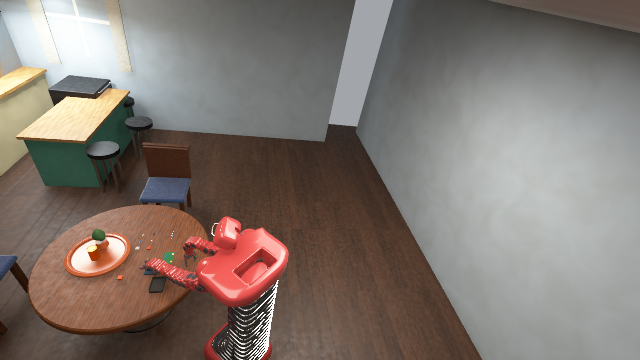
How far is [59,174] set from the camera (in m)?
3.867

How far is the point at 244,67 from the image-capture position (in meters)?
5.156

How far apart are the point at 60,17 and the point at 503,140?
20.278 feet

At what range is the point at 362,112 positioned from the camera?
670.1 cm

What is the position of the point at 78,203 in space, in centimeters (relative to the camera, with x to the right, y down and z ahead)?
(-316.6, 30.8, 381.2)

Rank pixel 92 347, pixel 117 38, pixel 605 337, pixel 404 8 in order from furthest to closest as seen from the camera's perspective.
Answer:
pixel 404 8, pixel 117 38, pixel 92 347, pixel 605 337

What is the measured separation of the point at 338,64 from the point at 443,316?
4.396 m

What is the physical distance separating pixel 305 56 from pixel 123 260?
13.945 feet

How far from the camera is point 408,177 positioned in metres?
4.703

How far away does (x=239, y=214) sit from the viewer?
13.730 feet

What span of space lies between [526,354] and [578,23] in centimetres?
288.4

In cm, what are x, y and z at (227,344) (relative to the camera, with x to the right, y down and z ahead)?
(-73.3, 130.3, 230.3)

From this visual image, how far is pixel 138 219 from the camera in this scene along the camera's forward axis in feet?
9.281

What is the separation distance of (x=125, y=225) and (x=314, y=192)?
2.784 meters

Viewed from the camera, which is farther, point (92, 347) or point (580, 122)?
point (92, 347)

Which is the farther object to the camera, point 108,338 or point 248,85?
point 248,85

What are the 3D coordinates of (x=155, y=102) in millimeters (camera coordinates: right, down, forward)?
(-2974, -1401, 5257)

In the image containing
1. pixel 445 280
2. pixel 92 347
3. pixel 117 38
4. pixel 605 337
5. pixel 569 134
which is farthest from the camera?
pixel 117 38

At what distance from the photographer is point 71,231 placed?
258.9 cm

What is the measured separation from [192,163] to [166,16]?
230.0 centimetres

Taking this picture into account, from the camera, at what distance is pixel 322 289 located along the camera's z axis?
346.3cm

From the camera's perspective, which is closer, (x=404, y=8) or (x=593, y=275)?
(x=593, y=275)

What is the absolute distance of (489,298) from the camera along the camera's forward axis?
121.29 inches
